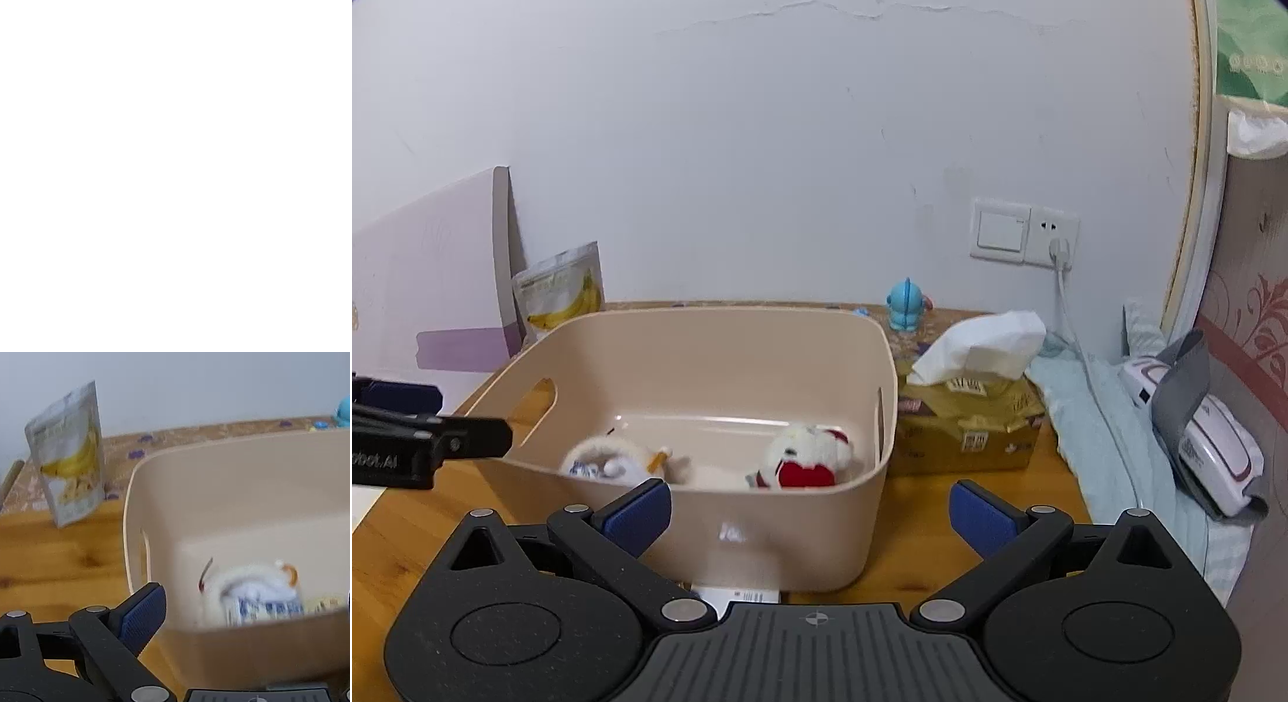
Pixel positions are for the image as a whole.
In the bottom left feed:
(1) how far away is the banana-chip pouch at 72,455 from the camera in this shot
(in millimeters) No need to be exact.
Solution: 424
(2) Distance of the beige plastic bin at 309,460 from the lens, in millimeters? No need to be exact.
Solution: 349
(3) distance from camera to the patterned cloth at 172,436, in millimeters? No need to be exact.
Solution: 616
